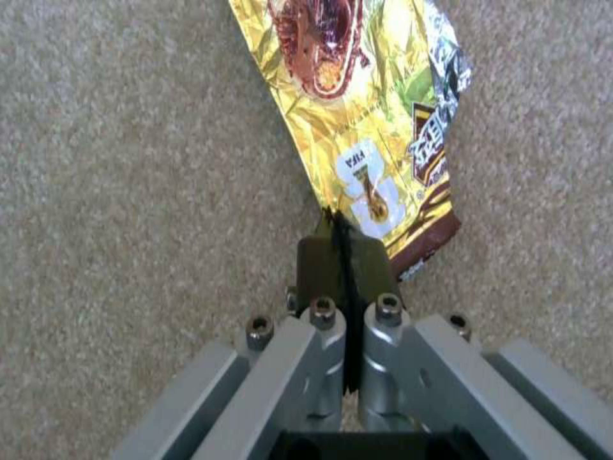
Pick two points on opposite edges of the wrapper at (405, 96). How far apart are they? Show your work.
True span ≈ 7.6 cm
Edge pixels: (296, 147), (469, 68)
Apparent span = √((469 − 296)² + (147 − 68)²) = 190 px
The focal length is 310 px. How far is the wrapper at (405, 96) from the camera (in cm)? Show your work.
Depth = focal length × true span / apparent span = 310 × 7.6 / 190 = 12.4 cm
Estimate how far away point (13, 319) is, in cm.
13.7
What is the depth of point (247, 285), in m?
0.141
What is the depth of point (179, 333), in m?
0.140
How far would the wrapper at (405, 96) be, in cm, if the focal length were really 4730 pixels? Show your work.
Depth = focal length × true span / apparent span = 4730 × 7.6 / 190 = 189.2 cm
